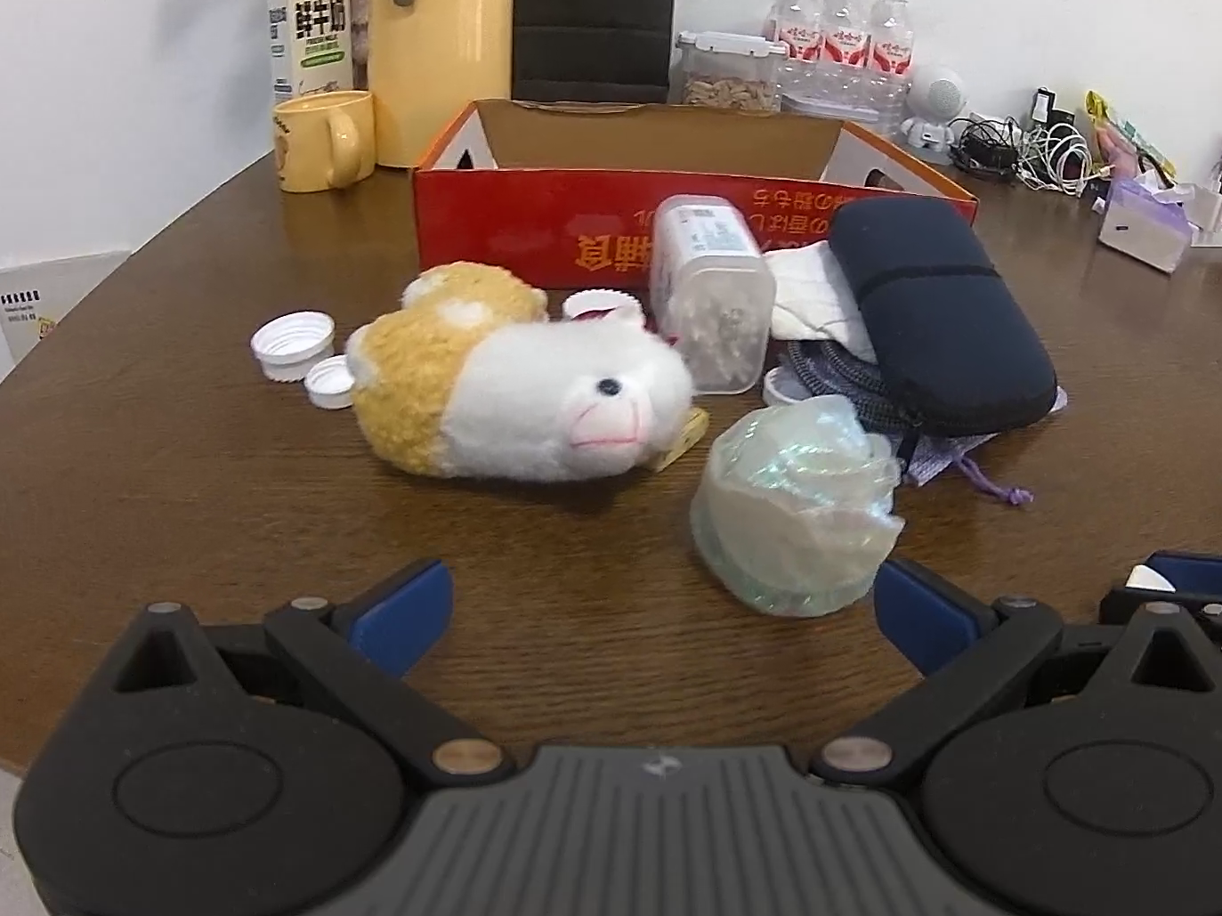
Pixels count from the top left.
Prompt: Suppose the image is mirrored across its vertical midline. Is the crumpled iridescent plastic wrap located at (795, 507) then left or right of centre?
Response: left

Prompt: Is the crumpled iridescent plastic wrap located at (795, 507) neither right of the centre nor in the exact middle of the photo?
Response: no

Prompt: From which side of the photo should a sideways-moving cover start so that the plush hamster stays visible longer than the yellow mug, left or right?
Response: left

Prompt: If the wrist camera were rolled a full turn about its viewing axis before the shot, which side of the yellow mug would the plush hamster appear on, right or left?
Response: right

